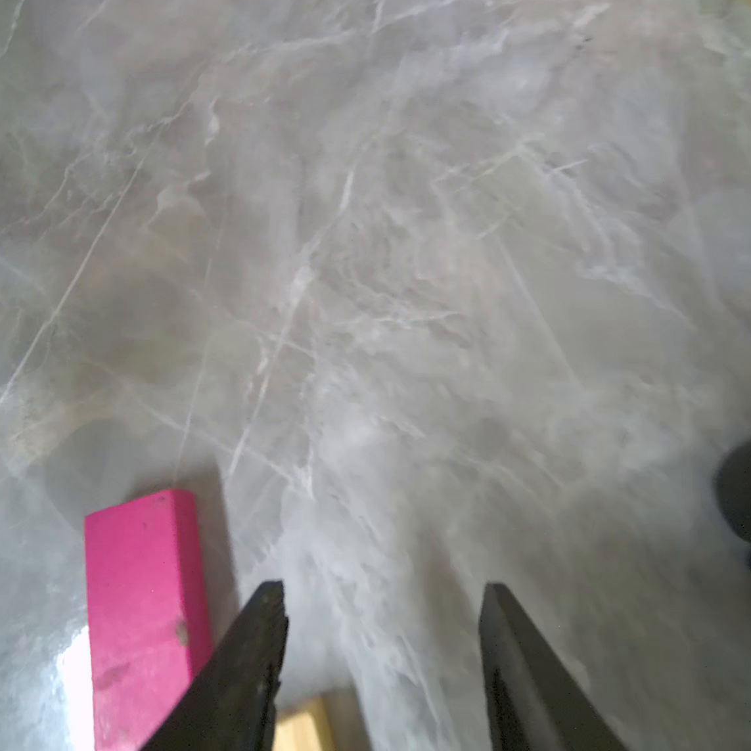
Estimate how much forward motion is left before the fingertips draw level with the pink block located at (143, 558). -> 2.9 centimetres.
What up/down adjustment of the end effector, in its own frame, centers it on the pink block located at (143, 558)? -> Down 2.0 centimetres.
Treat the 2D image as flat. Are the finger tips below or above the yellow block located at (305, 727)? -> Above.
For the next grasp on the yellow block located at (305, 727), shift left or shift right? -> Left.
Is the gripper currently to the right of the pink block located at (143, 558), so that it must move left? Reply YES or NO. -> YES.
